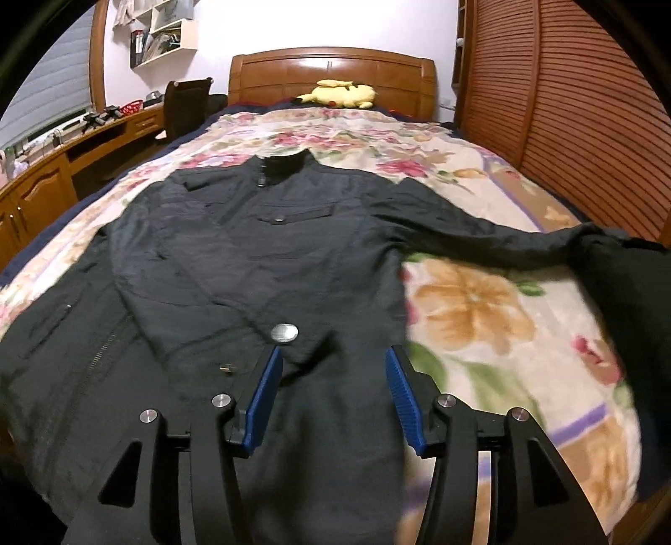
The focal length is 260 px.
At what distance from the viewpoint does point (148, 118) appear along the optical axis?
106.8cm

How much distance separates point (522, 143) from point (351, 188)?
759 millimetres

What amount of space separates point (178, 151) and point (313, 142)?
1.856 ft

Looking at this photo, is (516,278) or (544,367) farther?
(516,278)

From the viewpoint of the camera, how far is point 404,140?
0.854m

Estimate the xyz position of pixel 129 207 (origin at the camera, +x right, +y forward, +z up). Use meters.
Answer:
(-0.394, 0.366, 0.150)

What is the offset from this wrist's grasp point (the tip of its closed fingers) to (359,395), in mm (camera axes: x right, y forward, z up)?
(11, 8, -24)

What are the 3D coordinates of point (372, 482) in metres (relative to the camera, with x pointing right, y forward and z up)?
(0.017, 0.099, -0.092)

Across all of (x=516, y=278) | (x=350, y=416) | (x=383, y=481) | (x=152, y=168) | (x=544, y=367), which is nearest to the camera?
(x=383, y=481)

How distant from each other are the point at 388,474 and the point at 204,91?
5.619 ft

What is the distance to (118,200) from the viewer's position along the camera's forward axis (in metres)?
0.475

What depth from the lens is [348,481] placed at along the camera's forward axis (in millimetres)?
100

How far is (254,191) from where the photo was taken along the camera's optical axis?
0.429 meters

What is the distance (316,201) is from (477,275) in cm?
24.6

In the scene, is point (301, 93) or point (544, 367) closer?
point (544, 367)

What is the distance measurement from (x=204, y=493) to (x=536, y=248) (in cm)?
34.0

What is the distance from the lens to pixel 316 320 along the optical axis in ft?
0.557

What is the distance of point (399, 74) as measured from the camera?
3.996ft

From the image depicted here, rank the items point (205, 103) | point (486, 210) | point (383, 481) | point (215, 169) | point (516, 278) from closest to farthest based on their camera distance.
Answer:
point (383, 481), point (516, 278), point (486, 210), point (215, 169), point (205, 103)

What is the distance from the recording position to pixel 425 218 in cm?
26.4

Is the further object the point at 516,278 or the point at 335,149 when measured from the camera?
the point at 335,149

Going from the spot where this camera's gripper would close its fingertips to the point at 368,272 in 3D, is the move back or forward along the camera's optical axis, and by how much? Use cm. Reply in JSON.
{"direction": "forward", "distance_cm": 9.3}

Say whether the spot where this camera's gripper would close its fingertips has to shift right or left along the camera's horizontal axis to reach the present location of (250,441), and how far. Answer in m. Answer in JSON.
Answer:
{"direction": "left", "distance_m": 0.025}

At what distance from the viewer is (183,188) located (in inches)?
16.95

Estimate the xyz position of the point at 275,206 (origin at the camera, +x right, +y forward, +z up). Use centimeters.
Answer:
(-9.3, 37.6, 12.0)

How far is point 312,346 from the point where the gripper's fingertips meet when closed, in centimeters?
3.0

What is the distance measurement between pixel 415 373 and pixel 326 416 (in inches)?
2.41
